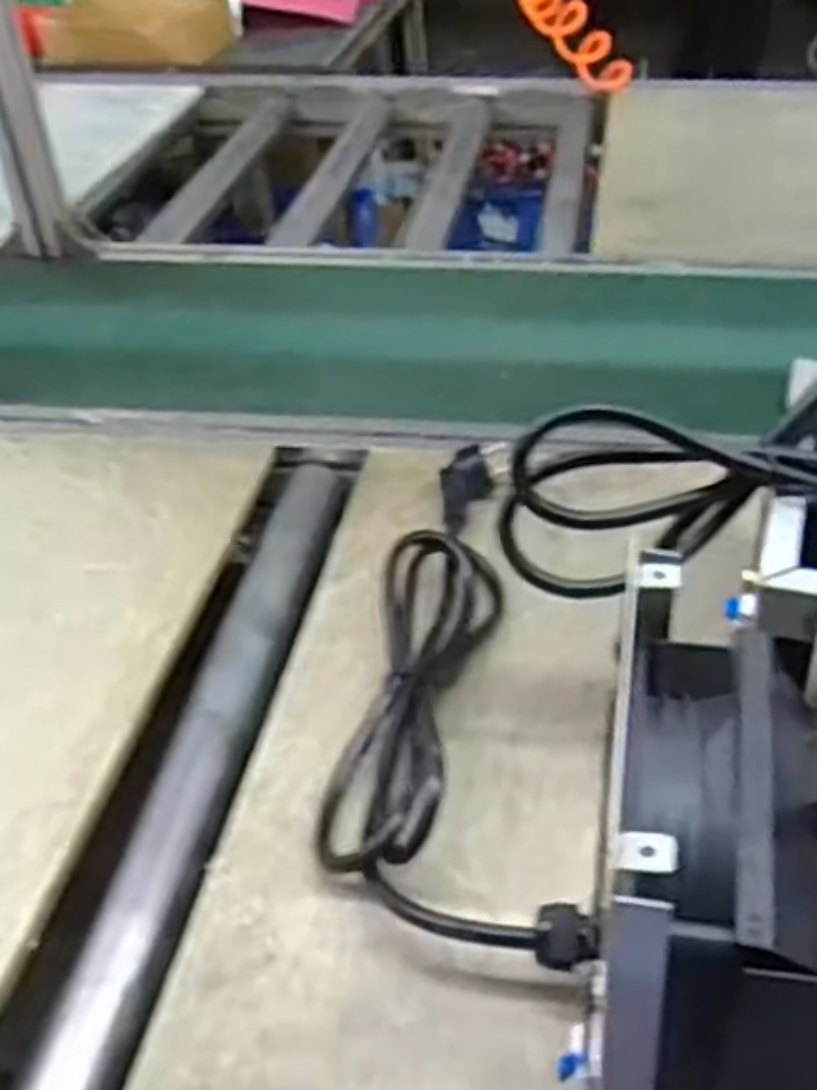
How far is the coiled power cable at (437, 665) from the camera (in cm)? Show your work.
Edges: (454, 455), (569, 972)
True size ≈ 29.9 cm
Size in the image = √((569 − 454)² + (972 − 455)²) = 530 px
Focal length ≈ 1100 px
Depth = focal length × true size ÷ size in the image = 1100 × 29.9 ÷ 530 = 62.1 cm
